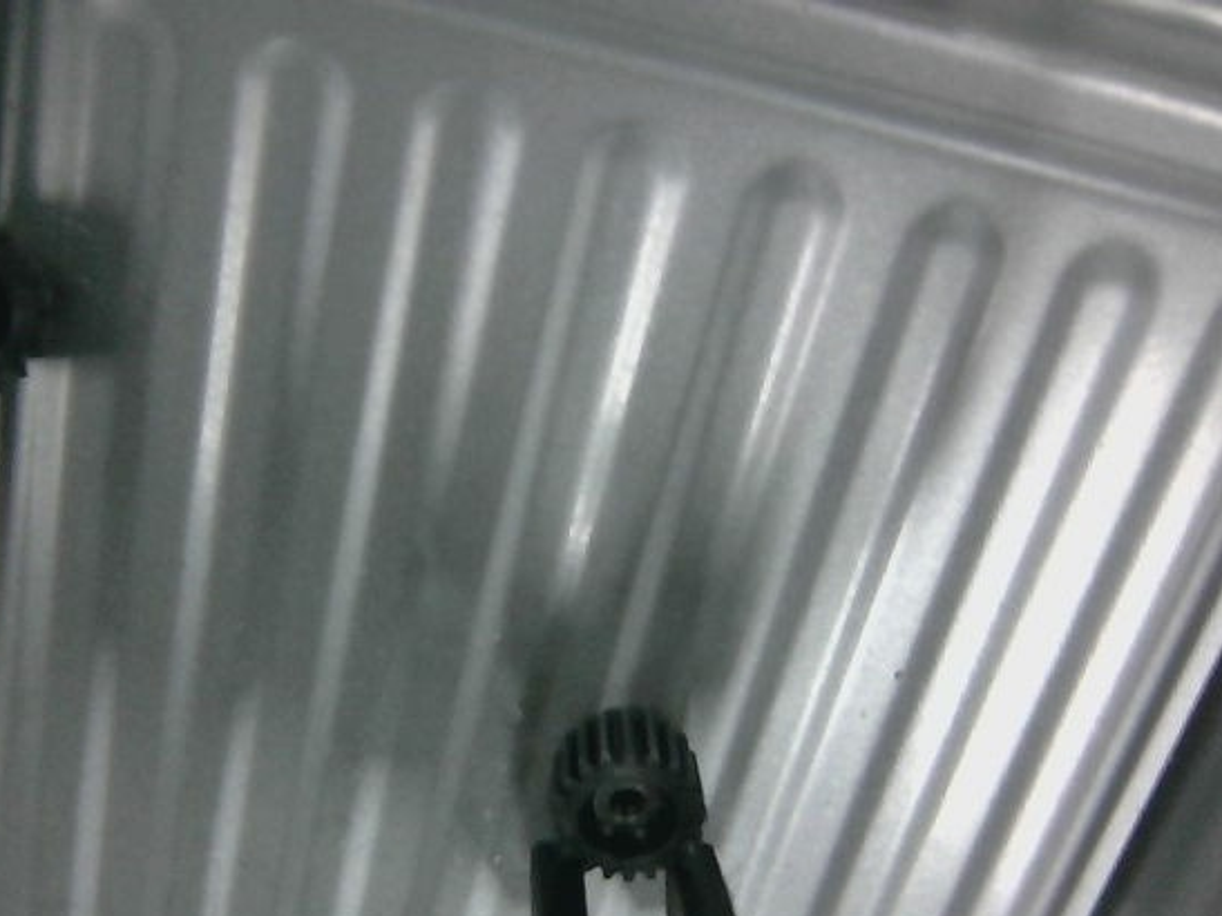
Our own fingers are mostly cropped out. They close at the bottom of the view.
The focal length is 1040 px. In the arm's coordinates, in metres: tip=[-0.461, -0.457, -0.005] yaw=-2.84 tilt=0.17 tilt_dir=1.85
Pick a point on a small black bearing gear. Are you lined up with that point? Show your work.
Small black bearing gear: pixel (624, 792)
Spot straight below the gripper: (623, 904)
Offset right in the image: about 0.000 m
Offset up in the image: about 0.024 m
Image right, in the arm's axes = (cos(yaw), sin(yaw)) = (cos(-2.84), sin(-2.84)) = (-0.955, -0.297)
Image up, in the arm's axes = (-sin(yaw), cos(yaw)) = (0.297, -0.955)
Move = offset right * image right + offset up * image up = 0.000 * (-0.955, -0.297) + 0.024 * (0.297, -0.955) = (0.007, -0.023) m
Target = tip + move = (-0.461, -0.457) + (0.007, -0.023) = (-0.454, -0.480) m
Distance to move = sqrt(0.007^2 + (-0.023)^2) = 0.024 m
Lined up (within 0.02 m)? 0.024 >= 0.02, so no
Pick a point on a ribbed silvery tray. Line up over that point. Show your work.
Ribbed silvery tray: pixel (943, 447)
Spot straight below the gripper: (623, 904)
Offset right in the image: about 0.042 m
Offset up in the image: about 0.072 m
Image right, in the arm's axes = (cos(yaw), sin(yaw)) = (cos(-2.84), sin(-2.84)) = (-0.955, -0.297)
Image up, in the arm's axes = (-sin(yaw), cos(yaw)) = (0.297, -0.955)
Move = offset right * image right + offset up * image up = 0.042 * (-0.955, -0.297) + 0.072 * (0.297, -0.955) = (-0.019, -0.081) m
Target = tip + move = (-0.461, -0.457) + (-0.019, -0.081) = (-0.480, -0.538) m
Distance to move = sqrt((-0.019)^2 + (-0.081)^2) = 0.083 m
Lined up before the move (within 0.02 m)? 0.083 >= 0.02, so no
